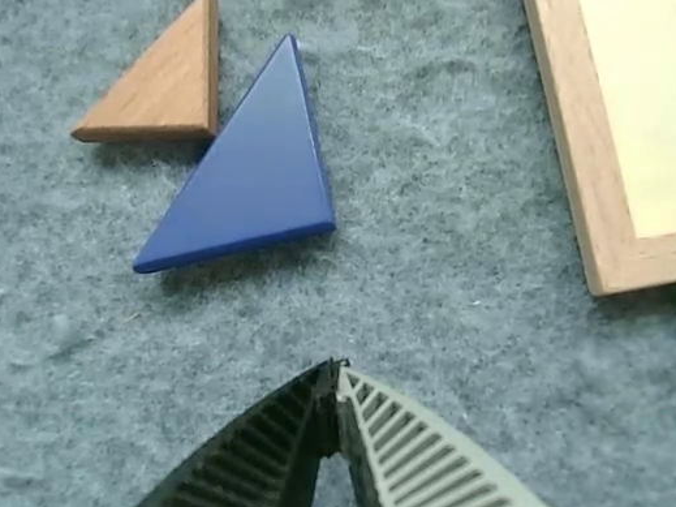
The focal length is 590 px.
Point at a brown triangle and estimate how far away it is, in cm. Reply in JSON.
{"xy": [162, 89], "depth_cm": 13.7}
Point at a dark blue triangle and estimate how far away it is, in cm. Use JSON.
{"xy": [249, 168], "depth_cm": 13.4}
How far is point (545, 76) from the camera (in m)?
0.131
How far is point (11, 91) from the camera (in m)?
0.152
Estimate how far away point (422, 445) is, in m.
0.099
